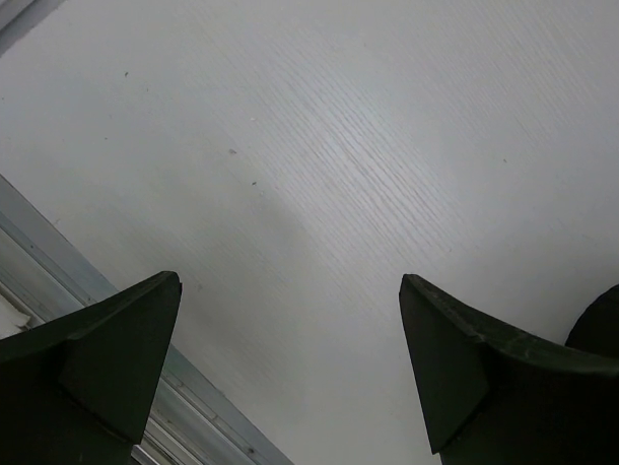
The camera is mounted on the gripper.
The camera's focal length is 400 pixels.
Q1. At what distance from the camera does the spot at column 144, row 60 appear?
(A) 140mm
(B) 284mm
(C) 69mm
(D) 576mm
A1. (B)

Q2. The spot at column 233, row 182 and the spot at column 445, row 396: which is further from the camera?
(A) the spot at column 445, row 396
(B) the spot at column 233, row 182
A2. (B)

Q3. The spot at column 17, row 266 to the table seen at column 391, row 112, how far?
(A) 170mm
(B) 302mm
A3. (B)

